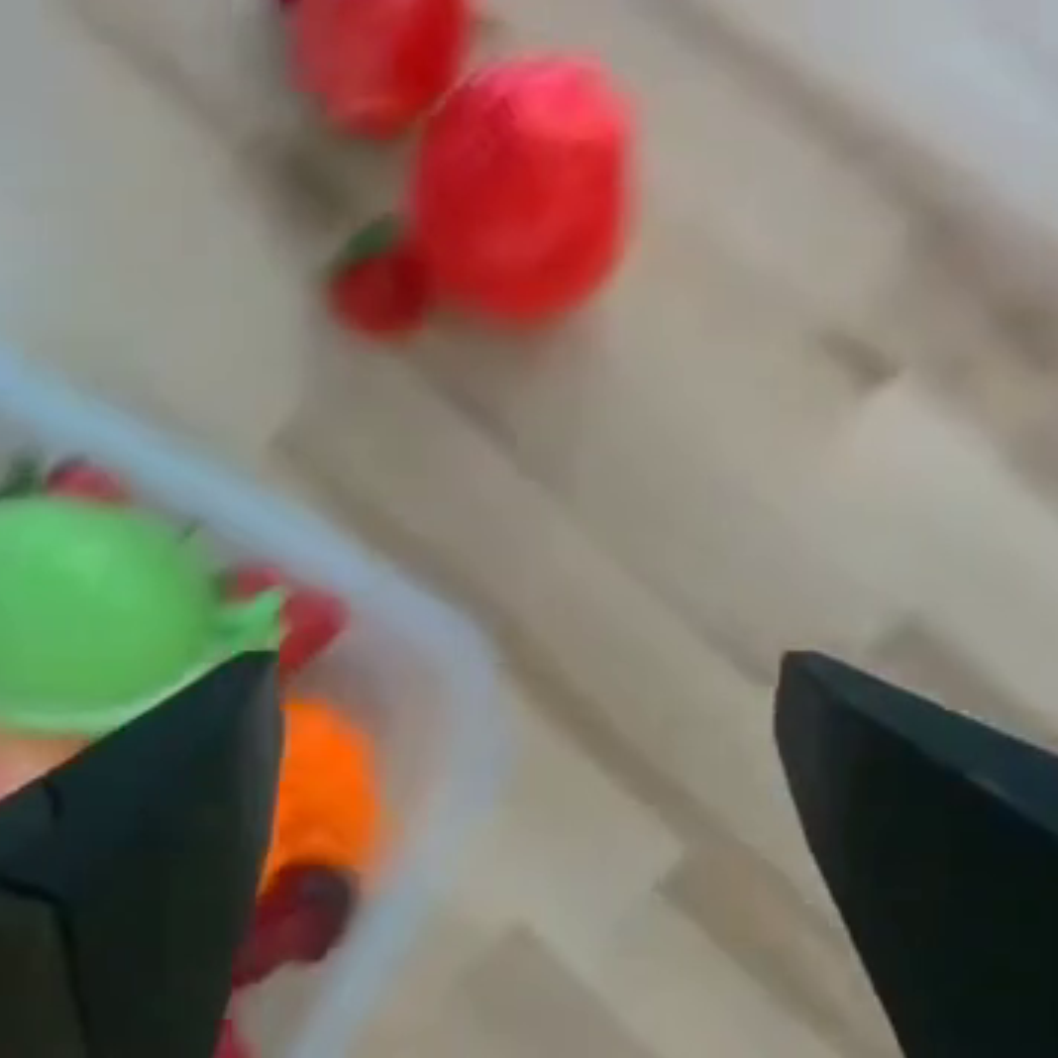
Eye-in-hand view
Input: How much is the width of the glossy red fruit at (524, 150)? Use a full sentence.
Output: The true width of the glossy red fruit at (524, 150) is 5 cm.
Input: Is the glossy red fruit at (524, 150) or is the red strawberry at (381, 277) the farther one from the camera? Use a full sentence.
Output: Between the glossy red fruit at (524, 150) and the red strawberry at (381, 277), the more distant from the lens is the red strawberry.
